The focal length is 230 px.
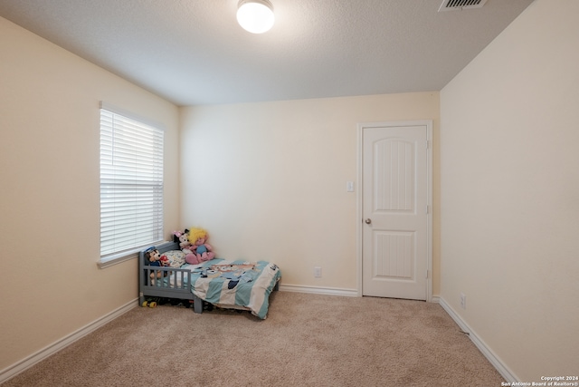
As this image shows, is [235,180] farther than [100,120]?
Yes

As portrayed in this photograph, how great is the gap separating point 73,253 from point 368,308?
2.86 m

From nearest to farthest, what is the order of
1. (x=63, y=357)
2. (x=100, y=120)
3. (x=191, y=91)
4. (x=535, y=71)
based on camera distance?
(x=535, y=71)
(x=63, y=357)
(x=100, y=120)
(x=191, y=91)

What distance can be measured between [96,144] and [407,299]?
12.0ft

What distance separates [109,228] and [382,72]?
3.08m

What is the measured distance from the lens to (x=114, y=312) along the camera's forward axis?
233 centimetres

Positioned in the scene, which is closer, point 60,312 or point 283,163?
point 60,312

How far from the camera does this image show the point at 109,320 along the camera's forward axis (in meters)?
2.27

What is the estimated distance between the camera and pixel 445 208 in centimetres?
258

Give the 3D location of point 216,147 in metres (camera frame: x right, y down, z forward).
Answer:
(-1.00, -0.63, 3.20)

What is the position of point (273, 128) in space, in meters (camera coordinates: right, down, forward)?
(-0.21, -0.85, 3.07)

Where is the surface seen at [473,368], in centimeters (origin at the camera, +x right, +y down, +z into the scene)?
(133, 126, 169)

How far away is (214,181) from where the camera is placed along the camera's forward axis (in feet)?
10.6

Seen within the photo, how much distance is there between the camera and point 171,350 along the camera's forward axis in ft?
6.14

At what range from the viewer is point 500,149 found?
1.69 meters

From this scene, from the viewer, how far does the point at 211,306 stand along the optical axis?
8.37 feet

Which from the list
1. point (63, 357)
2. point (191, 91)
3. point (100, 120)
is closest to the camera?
point (63, 357)

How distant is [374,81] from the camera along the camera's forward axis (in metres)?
2.48

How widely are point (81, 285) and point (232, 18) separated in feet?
8.13

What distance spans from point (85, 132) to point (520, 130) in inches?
132

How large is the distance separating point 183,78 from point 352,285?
3022 millimetres

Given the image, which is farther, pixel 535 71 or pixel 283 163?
pixel 283 163

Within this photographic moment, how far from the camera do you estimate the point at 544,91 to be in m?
1.34
